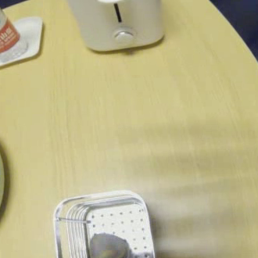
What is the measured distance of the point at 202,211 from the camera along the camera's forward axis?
259 millimetres

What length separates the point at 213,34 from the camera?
0.383m

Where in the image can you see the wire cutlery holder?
(105, 235)

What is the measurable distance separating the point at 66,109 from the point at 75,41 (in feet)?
0.528

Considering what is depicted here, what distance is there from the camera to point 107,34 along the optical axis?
13.09 inches

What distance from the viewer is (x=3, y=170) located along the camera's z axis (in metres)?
0.309

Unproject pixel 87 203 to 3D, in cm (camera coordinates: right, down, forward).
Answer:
(-4.7, 9.6, 27.0)

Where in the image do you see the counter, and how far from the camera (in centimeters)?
[90,138], 31.8 centimeters

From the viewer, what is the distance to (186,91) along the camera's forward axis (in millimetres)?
334

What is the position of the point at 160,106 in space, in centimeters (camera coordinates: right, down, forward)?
(4.1, -3.4, 32.7)

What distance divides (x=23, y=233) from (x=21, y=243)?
0.62 inches

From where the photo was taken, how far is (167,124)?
0.314 metres

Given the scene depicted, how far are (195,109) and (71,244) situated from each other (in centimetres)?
24.3

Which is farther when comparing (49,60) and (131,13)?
(49,60)

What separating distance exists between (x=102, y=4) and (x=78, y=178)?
9.82 inches

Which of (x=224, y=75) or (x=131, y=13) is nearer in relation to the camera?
(x=131, y=13)

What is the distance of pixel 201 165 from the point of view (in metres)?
0.284

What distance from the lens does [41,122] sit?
1.111ft

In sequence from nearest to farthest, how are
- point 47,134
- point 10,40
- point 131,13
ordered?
1. point 131,13
2. point 47,134
3. point 10,40
